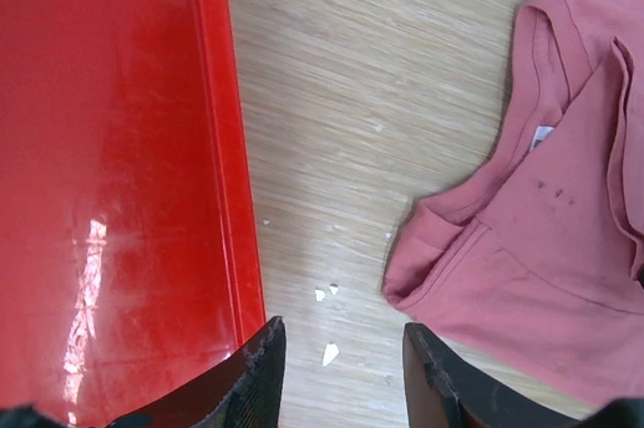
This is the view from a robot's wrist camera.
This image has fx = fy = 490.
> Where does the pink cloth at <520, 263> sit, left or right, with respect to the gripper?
right
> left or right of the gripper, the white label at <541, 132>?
right
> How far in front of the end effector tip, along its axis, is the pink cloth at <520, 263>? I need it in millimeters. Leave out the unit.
144
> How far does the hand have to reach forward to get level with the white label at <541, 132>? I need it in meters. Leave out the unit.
0.215
